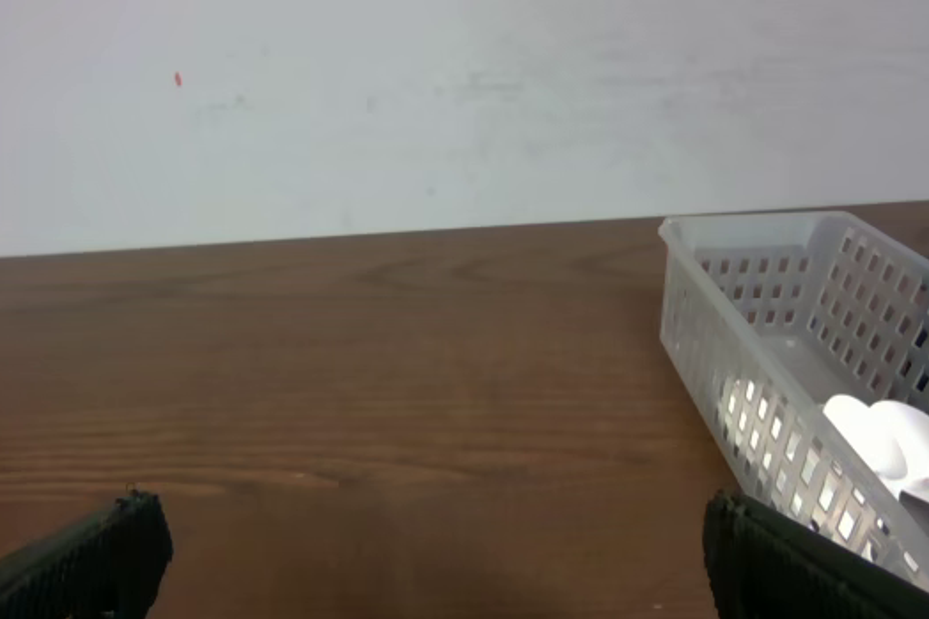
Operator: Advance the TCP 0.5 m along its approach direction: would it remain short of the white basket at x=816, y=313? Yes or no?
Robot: no
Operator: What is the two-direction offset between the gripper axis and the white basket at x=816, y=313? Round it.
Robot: right: 27 cm; down: 10 cm
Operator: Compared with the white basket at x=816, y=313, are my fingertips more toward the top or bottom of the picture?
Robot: bottom
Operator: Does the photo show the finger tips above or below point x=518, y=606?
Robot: above
